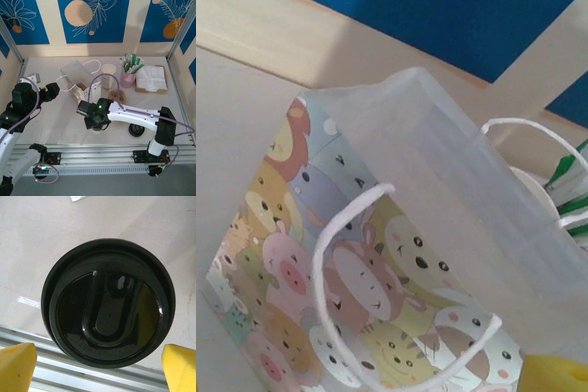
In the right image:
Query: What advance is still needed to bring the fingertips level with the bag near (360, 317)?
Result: Something like 140 millimetres.
